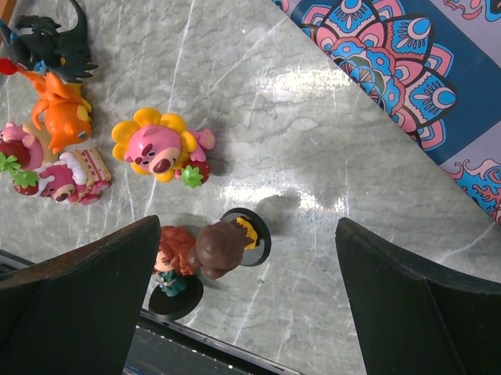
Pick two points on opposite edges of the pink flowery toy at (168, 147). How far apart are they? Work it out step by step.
Real span ≈ 6.3 cm
Edges: (113, 130), (205, 160)
Span in the image = √((205 - 113)² + (160 - 130)²) = 97 px
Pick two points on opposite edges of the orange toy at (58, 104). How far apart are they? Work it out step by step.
Real span ≈ 6.2 cm
Edges: (51, 73), (69, 145)
Span in the image = √((69 - 51)² + (145 - 73)²) = 74 px
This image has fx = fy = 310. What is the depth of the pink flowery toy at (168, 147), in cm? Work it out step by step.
Distance from the camera = focal length · real span / span in the image = 310 · 6.3 / 97 = 20.1 cm
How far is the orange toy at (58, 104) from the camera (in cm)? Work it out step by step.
Distance from the camera = focal length · real span / span in the image = 310 · 6.2 / 74 = 26.0 cm
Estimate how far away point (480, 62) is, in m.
0.144
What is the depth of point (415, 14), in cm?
15.3
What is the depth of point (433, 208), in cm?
17.0
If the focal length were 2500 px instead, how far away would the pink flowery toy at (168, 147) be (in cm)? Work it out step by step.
Distance from the camera = focal length · real span / span in the image = 2500 · 6.3 / 97 = 162.4 cm
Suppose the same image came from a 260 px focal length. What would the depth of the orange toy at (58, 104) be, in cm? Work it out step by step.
Distance from the camera = focal length · real span / span in the image = 260 · 6.2 / 74 = 21.8 cm
